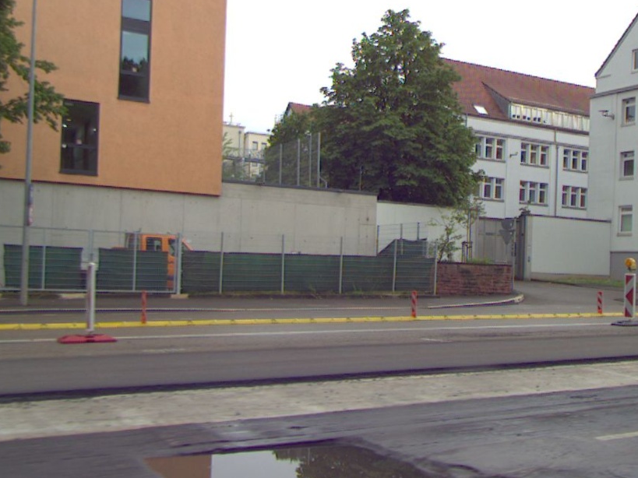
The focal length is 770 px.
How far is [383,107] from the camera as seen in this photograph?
47998 mm

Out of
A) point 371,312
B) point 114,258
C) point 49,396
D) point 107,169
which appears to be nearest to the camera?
point 49,396

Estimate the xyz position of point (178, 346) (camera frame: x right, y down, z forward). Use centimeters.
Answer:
(-213, 156, 1166)

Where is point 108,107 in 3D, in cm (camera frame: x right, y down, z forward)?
(-851, -509, 3145)

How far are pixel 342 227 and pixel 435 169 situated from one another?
12.9 meters

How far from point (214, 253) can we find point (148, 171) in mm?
6119

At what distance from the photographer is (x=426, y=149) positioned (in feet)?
155

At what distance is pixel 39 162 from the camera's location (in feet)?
99.0

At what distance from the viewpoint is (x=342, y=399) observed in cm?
845

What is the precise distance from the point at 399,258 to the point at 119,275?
11.5 meters

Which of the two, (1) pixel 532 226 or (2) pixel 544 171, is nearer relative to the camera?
(1) pixel 532 226

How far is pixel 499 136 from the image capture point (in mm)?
75412

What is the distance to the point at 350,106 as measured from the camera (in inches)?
1906

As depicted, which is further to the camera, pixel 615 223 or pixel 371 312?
pixel 615 223

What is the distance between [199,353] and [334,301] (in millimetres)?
16944

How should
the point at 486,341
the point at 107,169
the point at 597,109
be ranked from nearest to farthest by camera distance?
the point at 486,341 → the point at 107,169 → the point at 597,109

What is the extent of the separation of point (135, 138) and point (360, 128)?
20.7 meters

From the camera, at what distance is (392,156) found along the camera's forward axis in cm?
4799

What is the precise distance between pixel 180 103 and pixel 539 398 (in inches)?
1049

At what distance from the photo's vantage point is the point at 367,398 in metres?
8.54

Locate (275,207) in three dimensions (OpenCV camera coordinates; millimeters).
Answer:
(-1984, -1353, 34882)

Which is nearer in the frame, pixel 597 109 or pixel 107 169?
pixel 107 169

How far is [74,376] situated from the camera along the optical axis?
8.92 m
